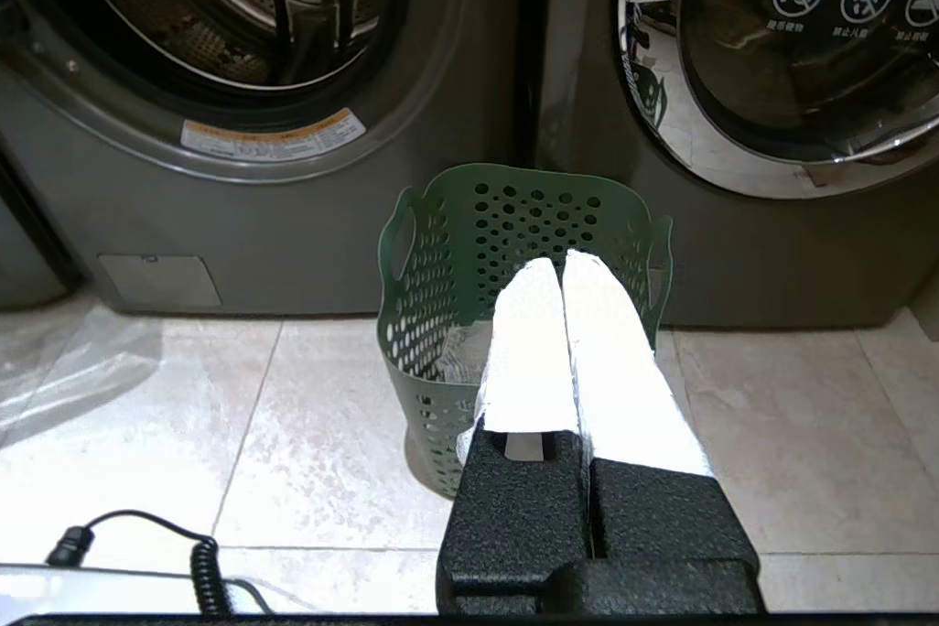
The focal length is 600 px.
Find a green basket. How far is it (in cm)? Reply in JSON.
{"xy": [498, 215], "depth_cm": 89.8}
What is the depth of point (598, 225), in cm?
89.0
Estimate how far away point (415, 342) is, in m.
0.789
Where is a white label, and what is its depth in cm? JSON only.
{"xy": [307, 142], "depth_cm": 82.5}
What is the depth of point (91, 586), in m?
0.490
